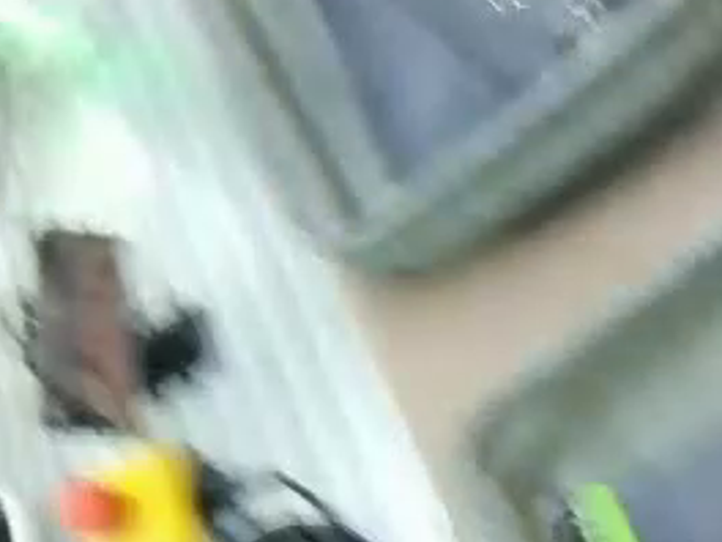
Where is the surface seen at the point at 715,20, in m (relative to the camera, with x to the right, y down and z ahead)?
(0.139, -0.096, 0.360)

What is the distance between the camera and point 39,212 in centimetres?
84.4

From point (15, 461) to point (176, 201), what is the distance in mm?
255

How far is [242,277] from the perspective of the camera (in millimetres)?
719

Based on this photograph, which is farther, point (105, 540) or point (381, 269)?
point (105, 540)

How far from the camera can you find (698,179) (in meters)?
0.419

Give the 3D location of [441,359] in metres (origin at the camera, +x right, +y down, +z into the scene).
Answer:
(0.038, 0.041, 0.460)

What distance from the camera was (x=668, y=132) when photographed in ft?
1.410

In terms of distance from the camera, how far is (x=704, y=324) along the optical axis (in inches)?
15.24

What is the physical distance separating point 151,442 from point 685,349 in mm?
442

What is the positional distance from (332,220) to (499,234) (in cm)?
8.0

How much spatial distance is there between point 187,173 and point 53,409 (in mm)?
231

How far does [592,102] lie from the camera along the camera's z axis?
1.228ft

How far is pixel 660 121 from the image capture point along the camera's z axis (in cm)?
43.2

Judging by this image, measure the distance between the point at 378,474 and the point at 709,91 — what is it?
32.3 cm

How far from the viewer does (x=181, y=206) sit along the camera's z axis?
2.507 ft

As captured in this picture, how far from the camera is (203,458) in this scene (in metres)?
0.693

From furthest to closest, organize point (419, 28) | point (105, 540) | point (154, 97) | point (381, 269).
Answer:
point (154, 97), point (105, 540), point (419, 28), point (381, 269)

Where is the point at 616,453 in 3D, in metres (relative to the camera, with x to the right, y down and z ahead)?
(0.108, 0.076, 0.401)

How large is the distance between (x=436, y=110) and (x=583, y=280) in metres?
0.117

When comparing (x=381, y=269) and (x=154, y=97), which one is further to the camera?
(x=154, y=97)

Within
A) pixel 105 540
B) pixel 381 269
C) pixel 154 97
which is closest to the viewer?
pixel 381 269
